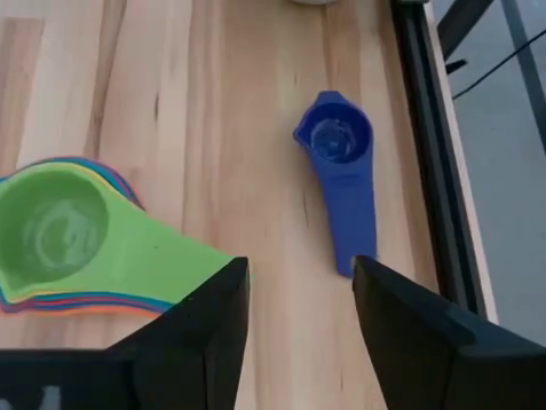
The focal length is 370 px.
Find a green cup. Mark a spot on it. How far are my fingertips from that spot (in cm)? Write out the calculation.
Where the fingertips would meet: pixel (306, 273), depth ≈ 10.9 cm
Green cup: pixel (69, 239), depth ≈ 20.0 cm
Ahead = object depth - fingertip depth = 20.0 - 10.9 = 9.1 cm
Right of the fingertips ≈ -11.9 cm
Down from the fingertips ≈ -0.2 cm
Total distance = √(ahead² + right² + down²) = √(9.1² + (-11.9)² + (-0.2)²) = 15.0 cm
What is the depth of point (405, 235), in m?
0.280
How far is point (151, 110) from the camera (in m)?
0.287
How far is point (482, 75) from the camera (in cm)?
144.3
